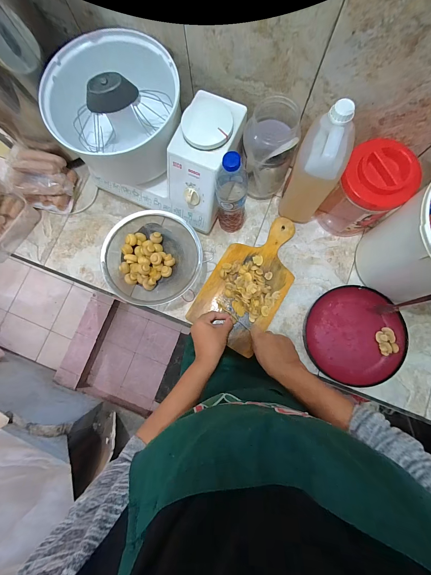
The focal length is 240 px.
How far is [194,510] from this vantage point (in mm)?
166

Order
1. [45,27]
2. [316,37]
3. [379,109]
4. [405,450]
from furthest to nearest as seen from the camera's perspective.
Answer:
[45,27] > [379,109] > [316,37] > [405,450]

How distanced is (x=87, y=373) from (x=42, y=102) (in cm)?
123.8

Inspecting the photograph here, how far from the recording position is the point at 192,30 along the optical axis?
42.9cm

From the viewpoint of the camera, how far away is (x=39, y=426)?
2.997 ft

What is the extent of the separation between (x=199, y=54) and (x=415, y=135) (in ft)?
1.438

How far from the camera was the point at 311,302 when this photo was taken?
0.590 meters

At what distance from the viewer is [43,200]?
25.02 inches

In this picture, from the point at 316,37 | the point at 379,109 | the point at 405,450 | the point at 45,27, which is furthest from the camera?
the point at 45,27

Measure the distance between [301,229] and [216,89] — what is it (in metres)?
0.367

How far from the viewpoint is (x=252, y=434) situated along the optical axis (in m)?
0.209

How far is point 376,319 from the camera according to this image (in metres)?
0.570

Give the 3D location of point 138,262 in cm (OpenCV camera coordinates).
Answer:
(-17.7, -5.8, 54.5)

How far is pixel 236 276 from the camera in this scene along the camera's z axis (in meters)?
0.596

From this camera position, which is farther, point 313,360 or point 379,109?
point 313,360

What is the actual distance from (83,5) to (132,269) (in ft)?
1.671

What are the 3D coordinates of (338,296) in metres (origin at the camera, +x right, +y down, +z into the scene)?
(0.300, 0.022, 0.584)

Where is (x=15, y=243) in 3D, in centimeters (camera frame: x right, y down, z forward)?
(-53.4, -11.7, 63.8)

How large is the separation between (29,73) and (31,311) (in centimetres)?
137.9

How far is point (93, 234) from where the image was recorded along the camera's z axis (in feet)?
2.117

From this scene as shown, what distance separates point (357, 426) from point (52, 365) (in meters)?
1.638

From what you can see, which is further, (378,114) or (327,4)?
(378,114)

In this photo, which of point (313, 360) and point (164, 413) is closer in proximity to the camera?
point (164, 413)
